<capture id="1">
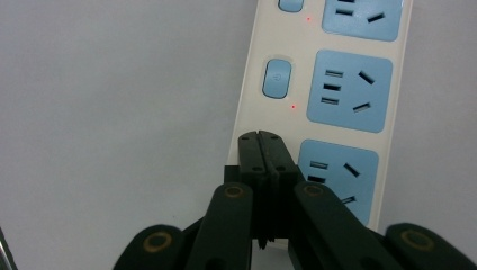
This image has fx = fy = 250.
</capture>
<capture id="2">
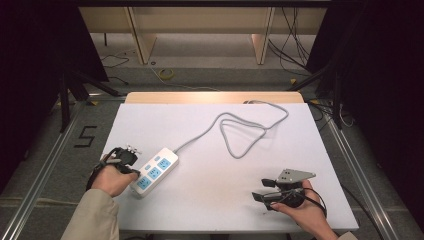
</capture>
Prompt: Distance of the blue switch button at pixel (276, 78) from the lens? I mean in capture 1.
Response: 4.5 inches.

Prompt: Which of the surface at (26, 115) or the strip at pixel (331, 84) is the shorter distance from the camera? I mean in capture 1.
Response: The strip at pixel (331, 84).

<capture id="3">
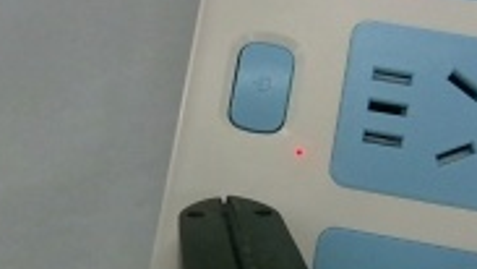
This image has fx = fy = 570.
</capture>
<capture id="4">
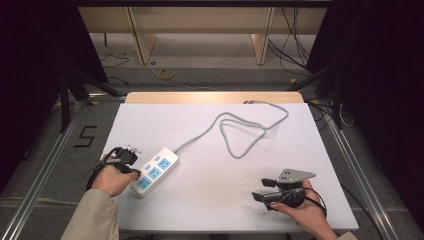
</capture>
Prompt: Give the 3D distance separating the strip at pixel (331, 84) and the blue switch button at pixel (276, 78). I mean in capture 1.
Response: 1.0 inches.

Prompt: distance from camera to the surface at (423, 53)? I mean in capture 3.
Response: 4.7 inches.

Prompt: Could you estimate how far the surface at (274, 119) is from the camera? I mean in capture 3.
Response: 4.6 inches.

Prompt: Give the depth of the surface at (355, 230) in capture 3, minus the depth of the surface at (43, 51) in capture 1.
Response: -1.7 inches.

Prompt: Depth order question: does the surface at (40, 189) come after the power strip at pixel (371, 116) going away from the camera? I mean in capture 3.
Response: Yes.

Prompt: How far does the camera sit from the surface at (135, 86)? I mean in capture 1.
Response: 5.9 inches.

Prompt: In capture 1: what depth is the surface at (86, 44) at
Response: 6.0 inches.

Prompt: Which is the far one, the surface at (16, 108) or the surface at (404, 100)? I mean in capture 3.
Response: The surface at (16, 108).

